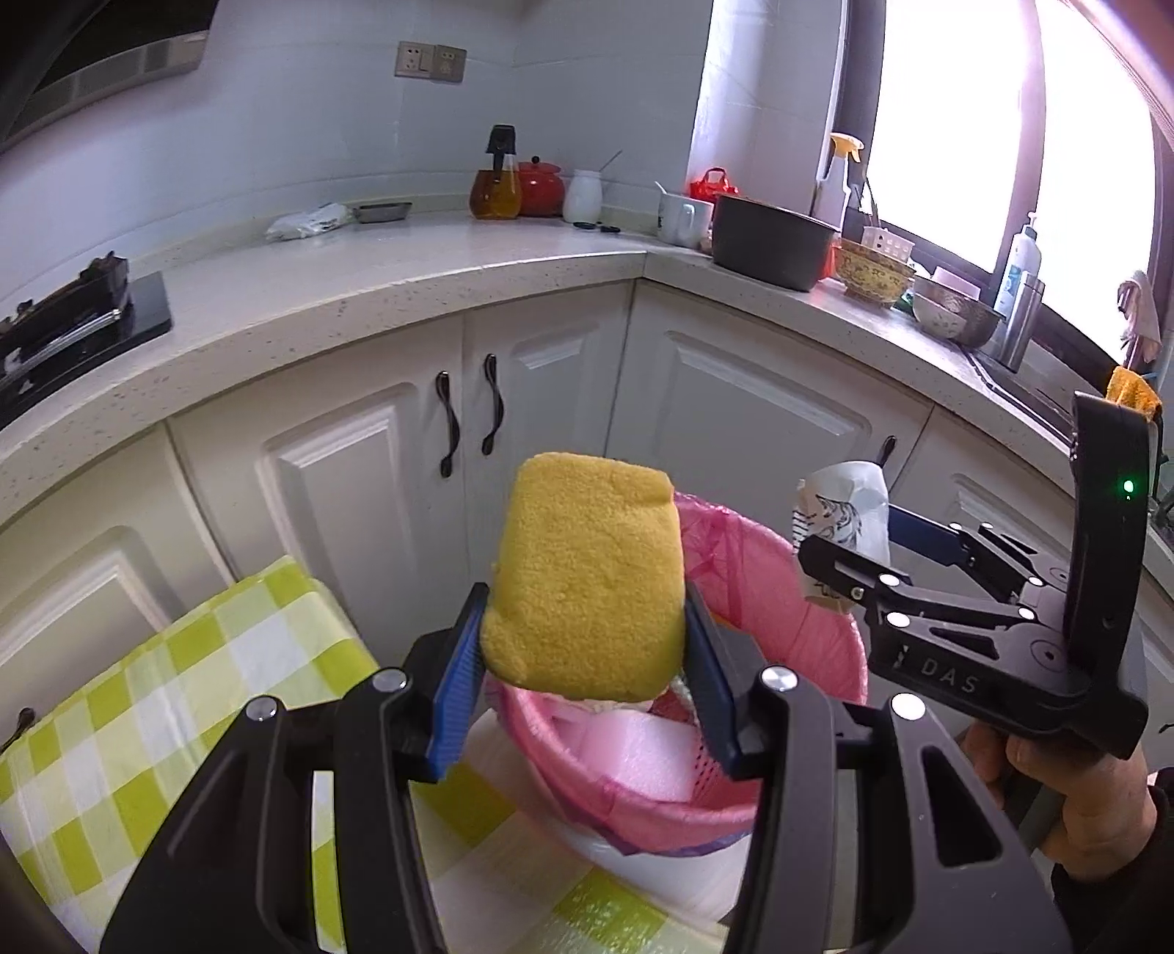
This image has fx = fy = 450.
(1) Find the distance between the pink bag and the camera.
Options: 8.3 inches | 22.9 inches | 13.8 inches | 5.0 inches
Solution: 13.8 inches
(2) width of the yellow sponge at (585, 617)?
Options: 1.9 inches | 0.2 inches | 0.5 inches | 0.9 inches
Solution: 1.9 inches
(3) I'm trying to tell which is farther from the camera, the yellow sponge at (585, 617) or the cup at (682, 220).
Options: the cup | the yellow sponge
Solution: the cup
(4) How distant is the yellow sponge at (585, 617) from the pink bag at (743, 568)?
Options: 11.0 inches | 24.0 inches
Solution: 11.0 inches
